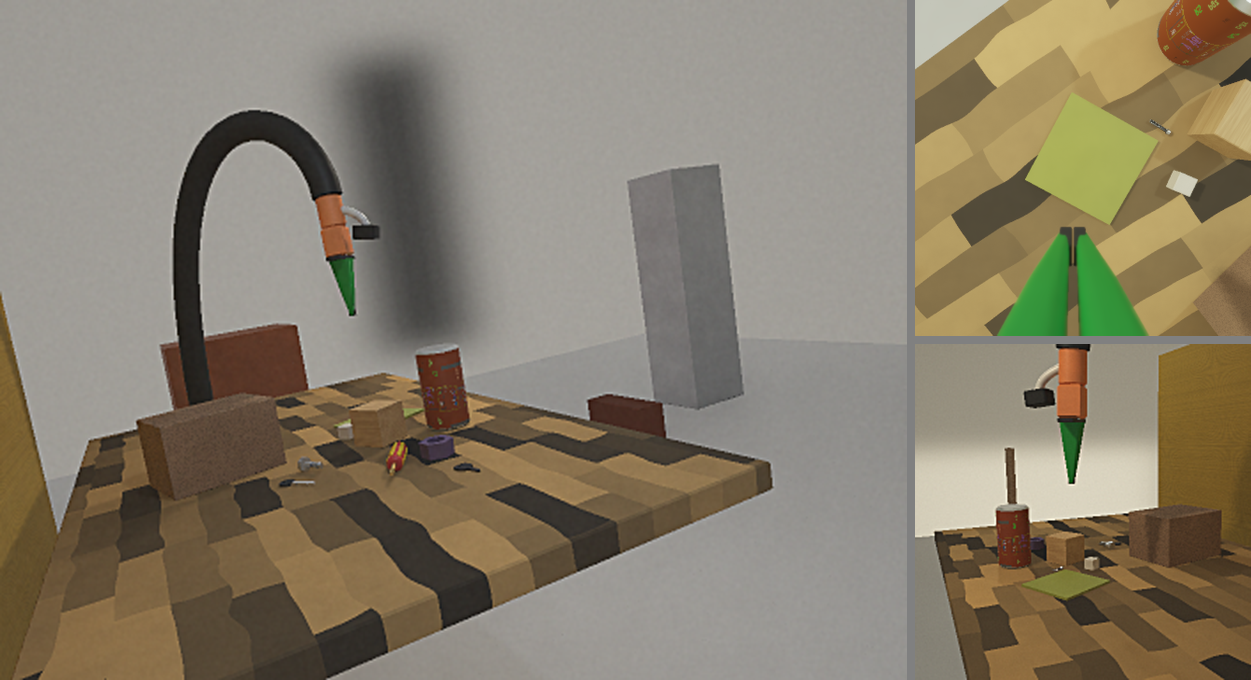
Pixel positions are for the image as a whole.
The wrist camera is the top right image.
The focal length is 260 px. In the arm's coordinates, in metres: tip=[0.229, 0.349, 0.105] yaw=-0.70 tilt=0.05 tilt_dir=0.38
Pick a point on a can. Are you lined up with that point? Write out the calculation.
Can: pixel (1213, 25)
Spot straight below the gripper: (1068, 179)
Gap right in the picture: about 0.108 m
Gap up in the picture: about 0.131 m
Picture right, in the arm's axes = (cos(yaw), sin(yaw)) = (cos(-0.70), sin(-0.70)) = (0.765, -0.644)
Picture up, in the arm's axes = (-sin(yaw), cos(yaw)) = (0.644, 0.765)
Move = gap right * picture right + gap up * picture up = 0.108 * (0.765, -0.644) + 0.131 * (0.644, 0.765) = (0.167, 0.031) m
Goal = tip + move = (0.229, 0.349) + (0.167, 0.031) = (0.396, 0.380) m
Distance to move = sqrt(0.167^2 + 0.031^2) = 0.170 m
Lined up (within 0.02 m)? 0.170 >= 0.02, so no
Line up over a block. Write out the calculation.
Block: pixel (1181, 183)
Spot straight below the gripper: (1068, 179)
Gap right in the picture: about 0.120 m
Gap up in the picture: about -0.002 m
Picture right, in the arm's axes = (cos(yaw), sin(yaw)) = (cos(-0.70), sin(-0.70)) = (0.765, -0.644)
Picture up, in the arm's axes = (-sin(yaw), cos(yaw)) = (0.644, 0.765)
Move = gap right * picture right + gap up * picture up = 0.120 * (0.765, -0.644) + (-0.002) * (0.644, 0.765) = (0.091, -0.079) m
Goal = tip + move = (0.229, 0.349) + (0.091, -0.079) = (0.320, 0.270) m
Distance to move = sqrt(0.091^2 + (-0.079)^2) = 0.121 m
Lined up before moving (within 0.02 m)? 0.121 >= 0.02, so no
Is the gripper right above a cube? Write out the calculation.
Cube: pixel (1242, 121)
Spot straight below the gripper: (1068, 179)
Gap right in the picture: about 0.158 m
Gap up in the picture: about 0.061 m
Picture right, in the arm's axes = (cos(yaw), sin(yaw)) = (cos(-0.70), sin(-0.70)) = (0.765, -0.644)
Picture up, in the arm's axes = (-sin(yaw), cos(yaw)) = (0.644, 0.765)
Move = gap right * picture right + gap up * picture up = 0.158 * (0.765, -0.644) + 0.061 * (0.644, 0.765) = (0.160, -0.055) m
Goal = tip + move = (0.229, 0.349) + (0.160, -0.055) = (0.389, 0.294) m
Distance to move = sqrt(0.160^2 + (-0.055)^2) = 0.169 m
Lined up (within 0.02 m)? 0.169 >= 0.02, so no
